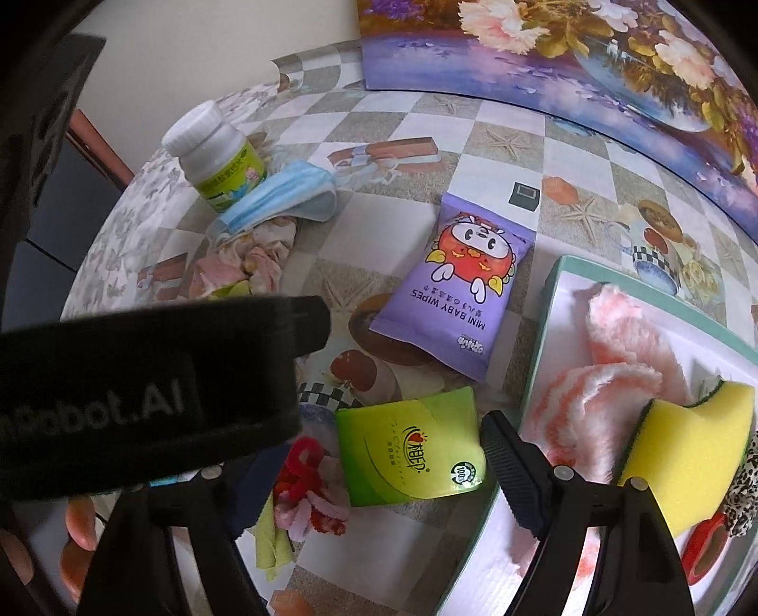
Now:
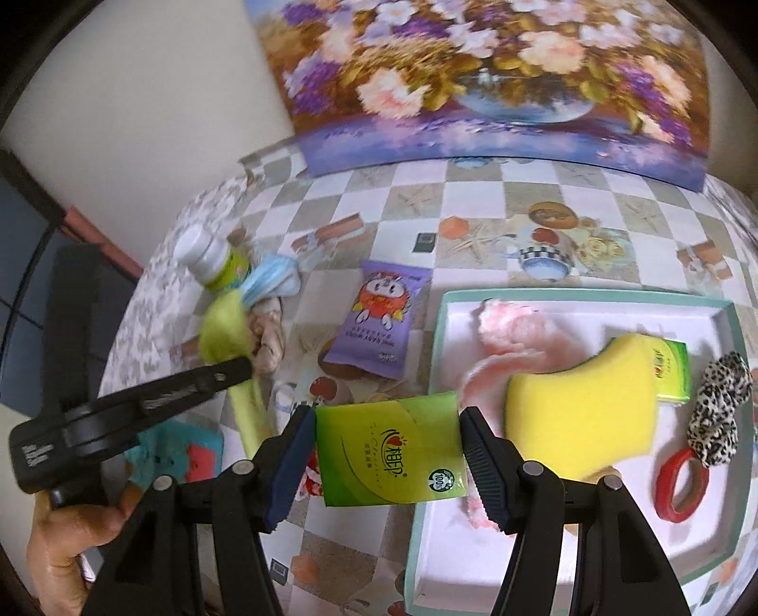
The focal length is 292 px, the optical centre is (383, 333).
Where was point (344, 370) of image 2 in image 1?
[397, 349]
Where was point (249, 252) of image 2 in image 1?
[266, 158]
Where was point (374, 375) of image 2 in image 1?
[446, 367]
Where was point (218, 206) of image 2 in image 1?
[236, 110]
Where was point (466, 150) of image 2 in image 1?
[569, 113]
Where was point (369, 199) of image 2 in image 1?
[446, 126]
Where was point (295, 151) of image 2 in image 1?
[350, 60]
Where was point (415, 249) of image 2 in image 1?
[512, 200]
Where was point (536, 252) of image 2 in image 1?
[649, 256]
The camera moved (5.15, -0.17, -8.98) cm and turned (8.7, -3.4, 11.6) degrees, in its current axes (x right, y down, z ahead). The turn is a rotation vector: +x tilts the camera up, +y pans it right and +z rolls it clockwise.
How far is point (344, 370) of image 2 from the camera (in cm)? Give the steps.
Match in image 1: (397, 349)
Lens distortion: small
Without the rotation = (397, 349) rotated by (-8.7, 3.4, -11.6) degrees = (422, 389)
Disparity in x = 422 − 344 = 78 px
Pixels from centre = 422 − 383 = 39 px
Depth = (focal length × move right − pixels from centre × move ahead) / disparity = (292 × 5.15 − 39 × (-8.98)) / 78 = (1503.8 − (-350.22)) / 78 = 1854.02 / 78 = 23.8 cm
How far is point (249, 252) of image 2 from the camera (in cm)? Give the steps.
Match in image 1: (266, 158)
Lens distortion: too large to triangulate
Depth by eye ≈ 36.4 cm
